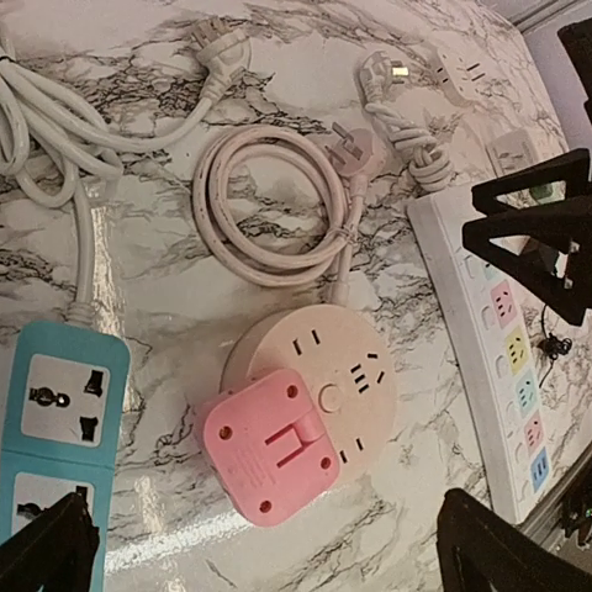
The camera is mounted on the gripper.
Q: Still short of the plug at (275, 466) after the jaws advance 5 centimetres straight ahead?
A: Yes
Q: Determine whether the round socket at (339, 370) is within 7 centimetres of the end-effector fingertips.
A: No
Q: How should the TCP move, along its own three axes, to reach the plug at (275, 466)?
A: Right 0.5 centimetres, down 5.1 centimetres, forward 6.7 centimetres
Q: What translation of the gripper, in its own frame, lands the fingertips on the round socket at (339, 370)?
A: Right 4.1 centimetres, down 3.5 centimetres, forward 12.0 centimetres
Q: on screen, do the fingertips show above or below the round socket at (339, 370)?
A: Below
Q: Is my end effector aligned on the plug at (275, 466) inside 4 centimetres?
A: No
